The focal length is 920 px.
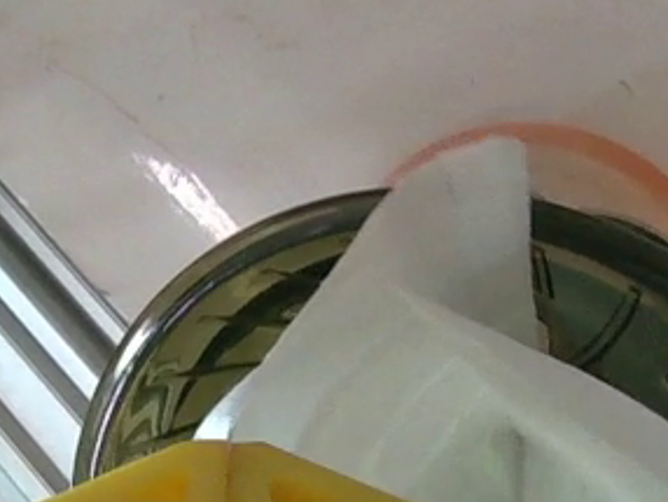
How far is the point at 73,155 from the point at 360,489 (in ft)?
0.822

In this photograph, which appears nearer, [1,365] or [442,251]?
[442,251]

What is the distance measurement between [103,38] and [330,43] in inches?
3.10

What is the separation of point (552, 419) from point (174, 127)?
21.9 cm

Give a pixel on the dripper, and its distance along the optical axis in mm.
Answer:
(169, 351), 131 mm

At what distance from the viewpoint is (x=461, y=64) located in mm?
271

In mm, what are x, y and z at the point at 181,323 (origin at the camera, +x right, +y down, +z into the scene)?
(-22, 10, 129)

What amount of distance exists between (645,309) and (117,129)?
8.77 inches

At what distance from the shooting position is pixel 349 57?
0.279 meters

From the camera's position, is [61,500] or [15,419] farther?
[15,419]

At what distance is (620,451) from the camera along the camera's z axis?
0.098 metres

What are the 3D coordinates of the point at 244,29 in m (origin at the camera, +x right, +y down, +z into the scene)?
(-0.028, -0.070, 0.285)

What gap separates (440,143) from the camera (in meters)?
0.277

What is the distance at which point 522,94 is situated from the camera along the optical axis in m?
0.268

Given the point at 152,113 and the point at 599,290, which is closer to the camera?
the point at 599,290

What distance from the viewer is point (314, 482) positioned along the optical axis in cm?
8.3

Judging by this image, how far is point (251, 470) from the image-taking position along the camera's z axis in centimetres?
8.4

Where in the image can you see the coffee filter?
(505, 451)

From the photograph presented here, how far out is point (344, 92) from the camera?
0.922 ft
